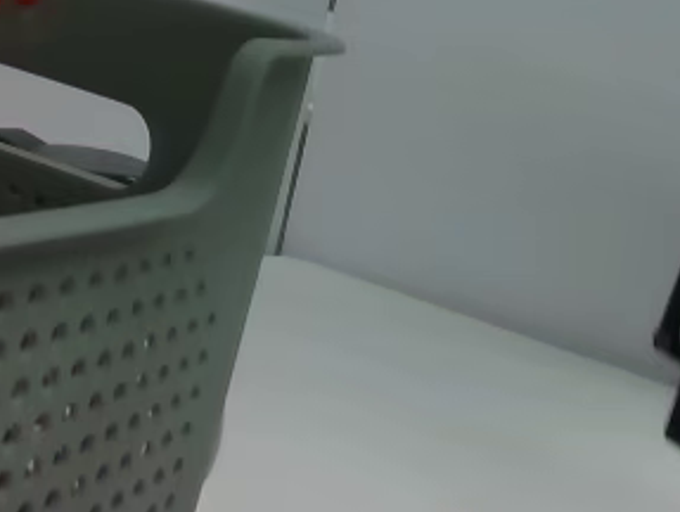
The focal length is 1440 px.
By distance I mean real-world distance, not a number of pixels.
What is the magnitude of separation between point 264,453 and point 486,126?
0.338 meters

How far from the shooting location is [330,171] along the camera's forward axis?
36.86 inches

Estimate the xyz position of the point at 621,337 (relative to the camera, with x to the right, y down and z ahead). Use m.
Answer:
(0.173, 0.050, 0.881)

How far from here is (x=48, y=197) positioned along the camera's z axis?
461 mm

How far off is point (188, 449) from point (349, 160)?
1.830 feet

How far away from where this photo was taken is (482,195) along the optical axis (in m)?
0.899

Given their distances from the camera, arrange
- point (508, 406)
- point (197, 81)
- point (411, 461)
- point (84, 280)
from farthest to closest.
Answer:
point (508, 406)
point (411, 461)
point (197, 81)
point (84, 280)

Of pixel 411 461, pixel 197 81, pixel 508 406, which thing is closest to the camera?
pixel 197 81

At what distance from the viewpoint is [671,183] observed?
0.852 metres

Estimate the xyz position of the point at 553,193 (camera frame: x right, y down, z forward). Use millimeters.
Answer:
(131, -39, 881)

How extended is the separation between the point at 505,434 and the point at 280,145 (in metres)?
0.364

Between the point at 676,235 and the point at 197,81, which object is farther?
the point at 676,235

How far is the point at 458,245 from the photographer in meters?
0.911

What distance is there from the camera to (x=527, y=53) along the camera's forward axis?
0.872 m

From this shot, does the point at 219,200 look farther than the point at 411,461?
No

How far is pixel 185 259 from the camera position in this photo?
0.350m

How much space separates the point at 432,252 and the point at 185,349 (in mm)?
564

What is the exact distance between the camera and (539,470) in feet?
2.203

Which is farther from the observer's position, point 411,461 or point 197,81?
point 411,461

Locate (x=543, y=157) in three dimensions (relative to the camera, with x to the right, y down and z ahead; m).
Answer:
(0.125, -0.060, 0.879)

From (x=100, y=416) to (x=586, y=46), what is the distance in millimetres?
585

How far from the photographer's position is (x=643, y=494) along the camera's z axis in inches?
26.47

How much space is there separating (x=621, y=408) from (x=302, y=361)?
7.16 inches
